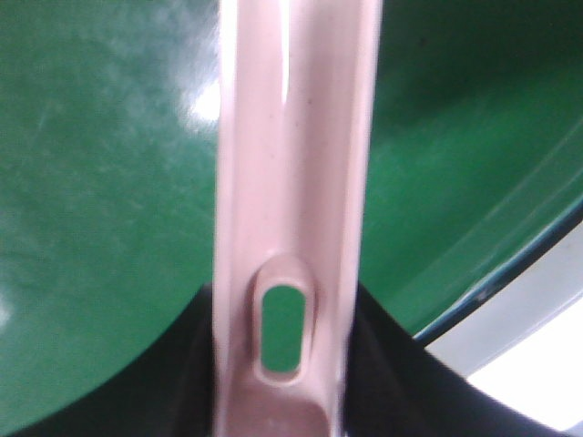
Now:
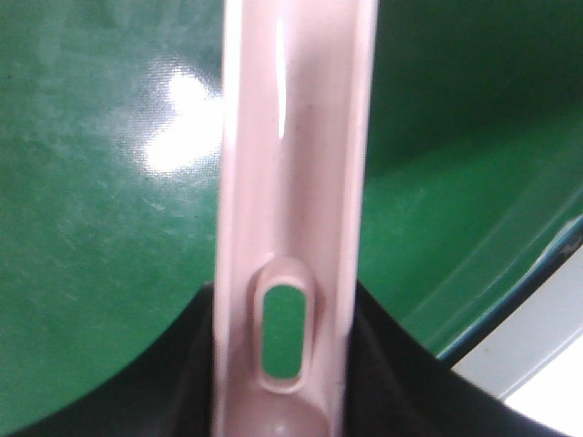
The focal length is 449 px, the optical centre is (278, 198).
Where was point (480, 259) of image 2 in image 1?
[566, 146]
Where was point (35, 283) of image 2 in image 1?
[103, 194]
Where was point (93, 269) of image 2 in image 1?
[156, 177]
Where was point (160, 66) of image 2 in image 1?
out of view
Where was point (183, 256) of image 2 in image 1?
hidden
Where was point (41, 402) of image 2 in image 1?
[116, 313]
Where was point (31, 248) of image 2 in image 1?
[97, 159]
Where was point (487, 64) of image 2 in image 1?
out of view
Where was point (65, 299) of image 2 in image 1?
[132, 209]
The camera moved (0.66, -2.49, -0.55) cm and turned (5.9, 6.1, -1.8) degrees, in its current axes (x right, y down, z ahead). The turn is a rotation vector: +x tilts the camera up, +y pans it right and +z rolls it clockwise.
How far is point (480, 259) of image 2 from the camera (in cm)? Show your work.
In image 1: (566, 146)
Lens distortion: small
With the camera's turn undone = (566, 146) rotated by (-5.9, -6.1, 1.8) degrees = (502, 202)
Parallax in y = 202 − 259 = -57 px
Pixels from centre = 202 − 198 = 4 px
Depth = (focal length × move down − pixels from centre × move ahead) / parallax = (449 × (-2.49) − 4 × (-0.55)) / (-57) = (-1118.01 − (-2.2)) / (-57) = -1115.81 / (-57) = 19.6 cm
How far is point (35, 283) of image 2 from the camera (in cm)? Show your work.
In image 1: (103, 194)
Lens distortion: small
With the camera's turn undone = (103, 194) rotated by (-5.9, -6.1, 1.8) degrees = (44, 235)
Parallax in y = 235 − 283 = -48 px
Pixels from centre = 235 − 198 = 37 px
Depth = (focal length × move down − pixels from centre × move ahead) / parallax = (449 × (-2.49) − 37 × (-0.55)) / (-48) = (-1118.01 − (-20.35)) / (-48) = -1097.66 / (-48) = 22.9 cm
